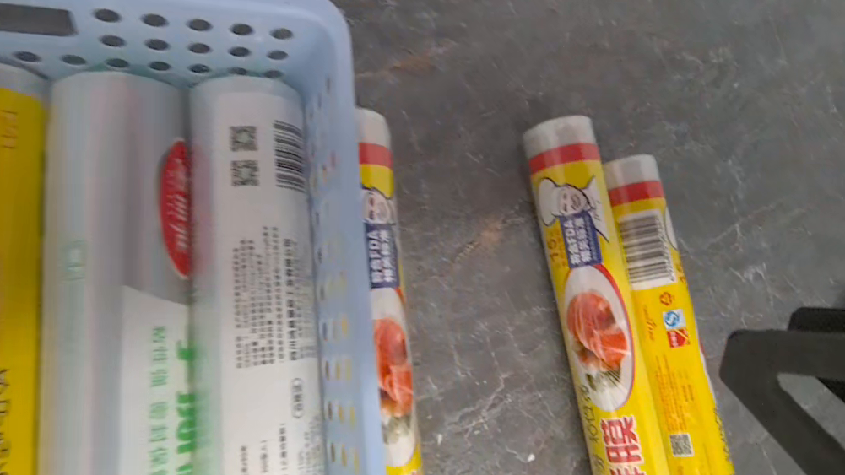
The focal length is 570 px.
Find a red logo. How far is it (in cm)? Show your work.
Location: (175, 166)
Edge pixels: (172, 145), (175, 268)
Apparent size = √((175 - 172)² + (268 - 145)²) = 123 px
Real size ≈ 4.5 cm
Distance from the camera = focal length · real size / apparent size = 570 · 4.5 / 123 = 20.9 cm
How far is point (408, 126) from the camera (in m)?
0.31
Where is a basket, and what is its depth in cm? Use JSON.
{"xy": [62, 25], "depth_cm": 19.9}
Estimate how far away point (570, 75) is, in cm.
36.8
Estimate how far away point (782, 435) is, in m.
0.15
